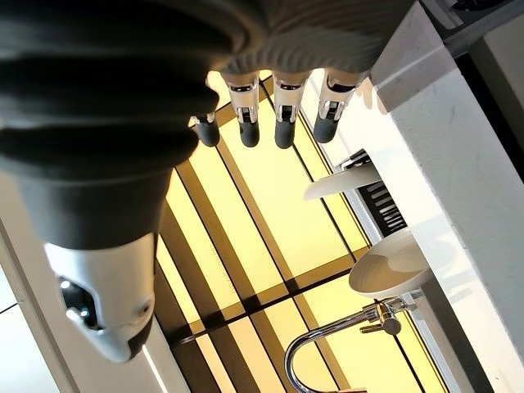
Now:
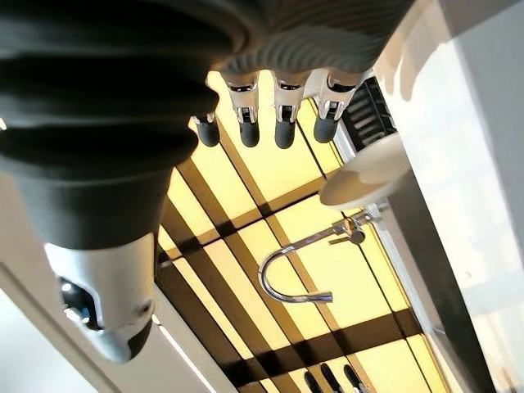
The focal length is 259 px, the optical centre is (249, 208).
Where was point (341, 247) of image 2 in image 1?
[375, 336]
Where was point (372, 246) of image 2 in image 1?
[410, 338]
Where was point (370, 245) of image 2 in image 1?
[407, 337]
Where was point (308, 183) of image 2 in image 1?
[335, 260]
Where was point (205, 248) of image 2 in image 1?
[229, 325]
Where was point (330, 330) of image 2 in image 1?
out of view
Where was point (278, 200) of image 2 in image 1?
[306, 276]
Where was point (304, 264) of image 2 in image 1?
[334, 353]
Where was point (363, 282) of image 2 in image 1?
[402, 380]
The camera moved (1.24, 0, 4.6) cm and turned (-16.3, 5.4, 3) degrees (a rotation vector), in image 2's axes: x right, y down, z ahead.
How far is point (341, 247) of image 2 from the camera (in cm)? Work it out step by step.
In image 1: (375, 336)
Lens distortion: small
Without the rotation = (375, 336) rotated by (16.3, -5.4, -3) degrees = (341, 245)
Disparity in y = 245 - 247 = -2 px, too small to triangulate
Estimated depth: about 79.5 cm
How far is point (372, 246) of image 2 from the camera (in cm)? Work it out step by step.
In image 1: (410, 338)
Lens distortion: small
Without the rotation = (410, 338) rotated by (16.3, -5.4, -3) degrees = (370, 245)
Disparity in x = 370 - 372 = -2 px, too small to triangulate
Estimated depth: about 76.4 cm
